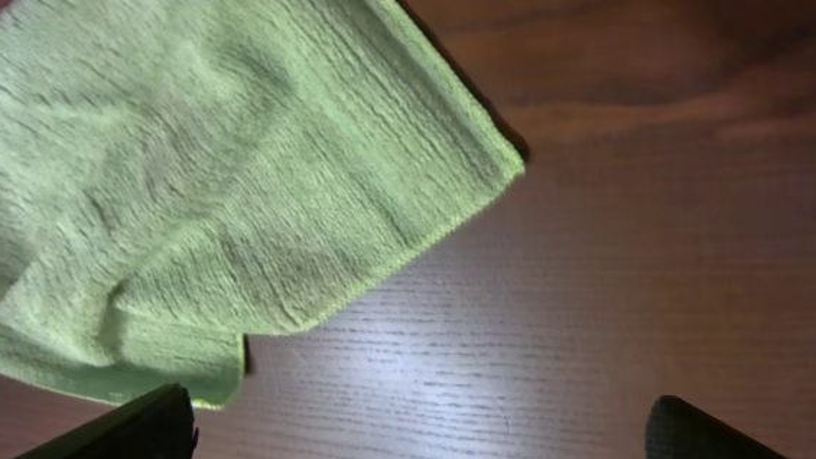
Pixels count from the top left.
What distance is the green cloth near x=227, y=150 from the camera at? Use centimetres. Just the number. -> 21.7
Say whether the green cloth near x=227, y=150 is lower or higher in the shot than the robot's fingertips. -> higher
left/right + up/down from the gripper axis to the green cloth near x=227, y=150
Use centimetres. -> left 8.9, up 2.6
